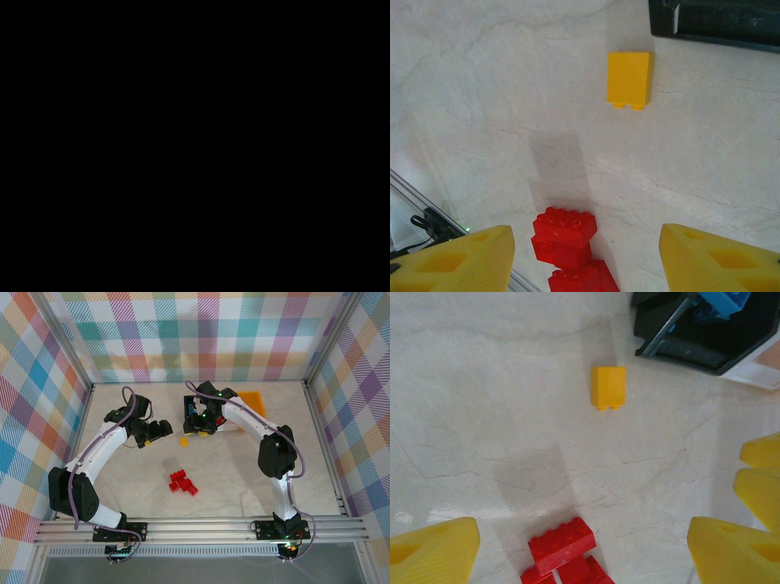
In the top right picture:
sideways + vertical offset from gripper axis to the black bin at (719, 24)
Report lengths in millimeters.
69 mm to the right, then 75 mm up
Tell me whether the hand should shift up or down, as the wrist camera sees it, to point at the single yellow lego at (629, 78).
up
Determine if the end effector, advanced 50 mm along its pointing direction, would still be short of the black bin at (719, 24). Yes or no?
yes
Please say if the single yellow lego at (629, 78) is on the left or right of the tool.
right
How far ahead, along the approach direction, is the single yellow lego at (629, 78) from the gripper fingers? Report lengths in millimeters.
about 115 mm
